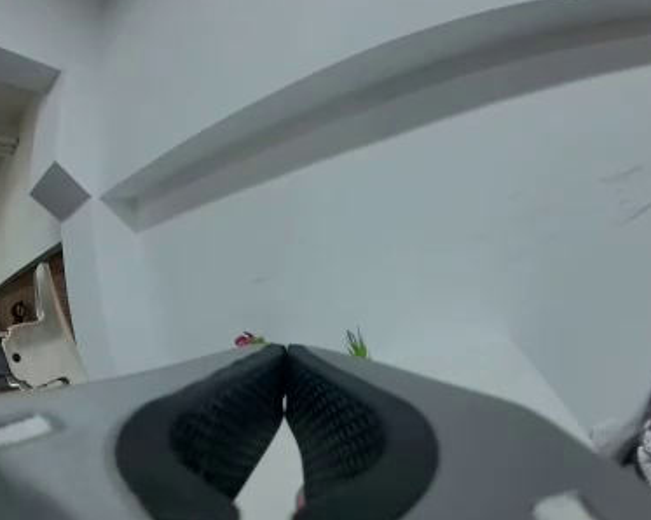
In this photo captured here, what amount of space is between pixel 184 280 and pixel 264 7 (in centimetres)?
94.7

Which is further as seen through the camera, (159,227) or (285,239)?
(159,227)

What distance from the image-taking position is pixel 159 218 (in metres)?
0.91

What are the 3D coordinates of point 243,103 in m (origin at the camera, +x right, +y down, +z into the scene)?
(-0.203, -0.396, 0.572)

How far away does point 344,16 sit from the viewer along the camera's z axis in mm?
471

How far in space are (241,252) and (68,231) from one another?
91.2 centimetres

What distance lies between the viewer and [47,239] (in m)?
1.10

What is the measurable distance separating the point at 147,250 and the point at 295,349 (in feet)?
3.63

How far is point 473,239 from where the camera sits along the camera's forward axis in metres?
0.61

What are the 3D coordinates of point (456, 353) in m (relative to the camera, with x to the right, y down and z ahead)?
(0.329, 0.239, 0.641)

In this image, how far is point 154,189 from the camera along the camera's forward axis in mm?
911

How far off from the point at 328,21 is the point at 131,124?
0.77 metres

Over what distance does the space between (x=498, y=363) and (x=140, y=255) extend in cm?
125.8

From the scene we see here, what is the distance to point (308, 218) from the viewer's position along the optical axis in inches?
28.64

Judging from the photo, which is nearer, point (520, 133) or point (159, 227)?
point (520, 133)

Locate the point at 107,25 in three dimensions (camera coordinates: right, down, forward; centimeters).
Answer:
(-118.7, -126.9, 78.9)

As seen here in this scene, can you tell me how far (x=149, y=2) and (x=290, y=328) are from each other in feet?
4.98

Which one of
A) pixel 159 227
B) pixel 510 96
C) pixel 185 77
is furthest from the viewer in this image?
pixel 159 227

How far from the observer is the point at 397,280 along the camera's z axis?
670mm

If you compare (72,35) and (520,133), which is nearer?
(520,133)

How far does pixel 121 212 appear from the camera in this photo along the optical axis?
0.90 meters

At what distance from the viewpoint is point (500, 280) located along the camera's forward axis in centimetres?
59.8

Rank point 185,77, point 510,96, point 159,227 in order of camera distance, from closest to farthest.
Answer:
point 510,96 → point 185,77 → point 159,227
